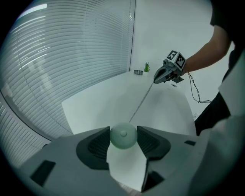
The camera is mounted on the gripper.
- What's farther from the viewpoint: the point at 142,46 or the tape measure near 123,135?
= point at 142,46
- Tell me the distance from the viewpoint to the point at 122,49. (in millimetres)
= 481
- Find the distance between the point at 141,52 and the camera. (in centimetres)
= 53.2
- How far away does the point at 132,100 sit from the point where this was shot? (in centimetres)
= 26.7
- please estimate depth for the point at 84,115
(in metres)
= 0.194
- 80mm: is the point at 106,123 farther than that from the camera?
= yes
